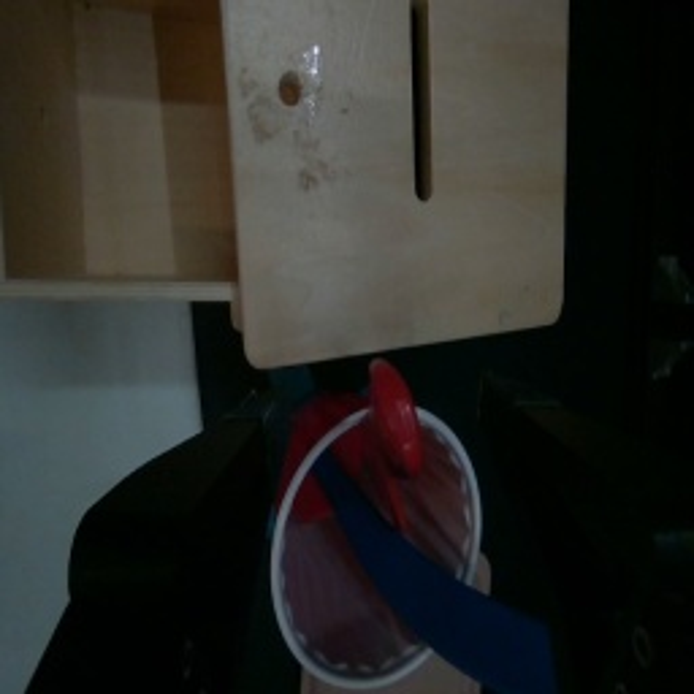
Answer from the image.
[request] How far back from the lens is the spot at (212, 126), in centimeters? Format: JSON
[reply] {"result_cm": 24.2}
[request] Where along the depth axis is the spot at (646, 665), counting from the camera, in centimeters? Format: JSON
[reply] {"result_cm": 7.2}
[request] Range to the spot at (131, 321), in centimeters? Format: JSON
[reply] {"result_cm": 23.6}
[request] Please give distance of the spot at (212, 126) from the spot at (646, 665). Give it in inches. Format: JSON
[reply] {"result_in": 10.0}
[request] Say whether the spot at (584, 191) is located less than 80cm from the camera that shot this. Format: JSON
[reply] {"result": true}
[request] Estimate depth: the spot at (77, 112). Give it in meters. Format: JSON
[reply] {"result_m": 0.220}
